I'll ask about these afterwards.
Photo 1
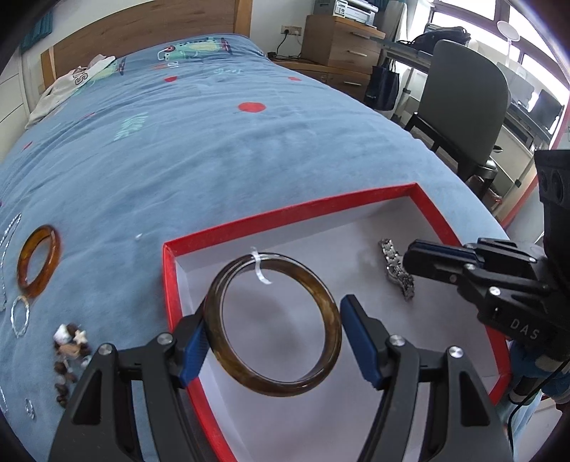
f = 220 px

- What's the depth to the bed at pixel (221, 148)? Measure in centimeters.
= 21.7
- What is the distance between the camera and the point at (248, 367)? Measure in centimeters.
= 7.8
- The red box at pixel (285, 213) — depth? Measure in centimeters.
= 13.0
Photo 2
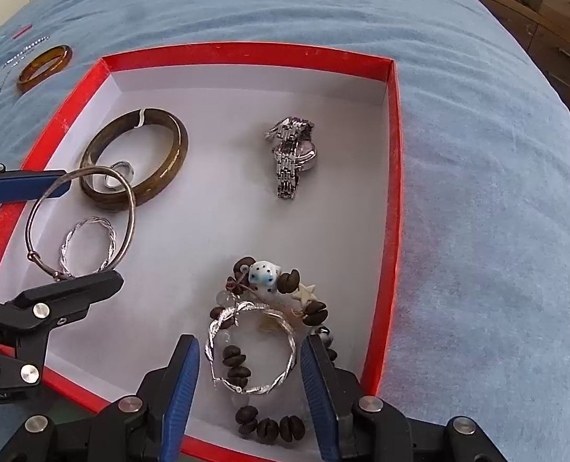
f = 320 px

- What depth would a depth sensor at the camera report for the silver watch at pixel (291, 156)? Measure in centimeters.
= 16.5
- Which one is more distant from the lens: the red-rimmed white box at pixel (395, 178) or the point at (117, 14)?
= point at (117, 14)
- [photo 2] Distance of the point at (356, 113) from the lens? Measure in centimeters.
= 18.6
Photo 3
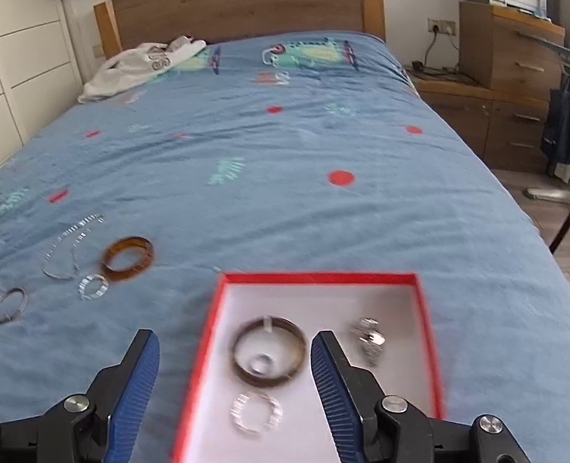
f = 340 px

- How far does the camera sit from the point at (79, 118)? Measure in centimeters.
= 107.0
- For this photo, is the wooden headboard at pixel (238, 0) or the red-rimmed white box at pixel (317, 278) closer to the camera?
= red-rimmed white box
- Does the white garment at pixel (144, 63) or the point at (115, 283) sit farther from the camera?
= white garment at pixel (144, 63)
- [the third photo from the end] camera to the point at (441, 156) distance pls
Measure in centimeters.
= 107.8
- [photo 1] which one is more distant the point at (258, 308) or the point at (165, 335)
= point at (258, 308)
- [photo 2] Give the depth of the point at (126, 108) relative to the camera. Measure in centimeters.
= 20.3
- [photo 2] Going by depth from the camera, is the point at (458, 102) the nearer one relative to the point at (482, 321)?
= No
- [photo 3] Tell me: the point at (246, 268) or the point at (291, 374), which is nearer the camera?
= point at (291, 374)
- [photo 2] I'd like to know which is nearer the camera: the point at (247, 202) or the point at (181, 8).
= point at (247, 202)
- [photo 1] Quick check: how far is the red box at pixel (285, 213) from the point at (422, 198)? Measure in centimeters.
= 12.1
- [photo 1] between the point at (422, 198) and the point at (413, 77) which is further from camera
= point at (413, 77)
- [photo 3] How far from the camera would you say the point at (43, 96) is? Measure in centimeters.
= 143.8
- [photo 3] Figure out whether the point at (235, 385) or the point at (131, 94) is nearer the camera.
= point at (235, 385)
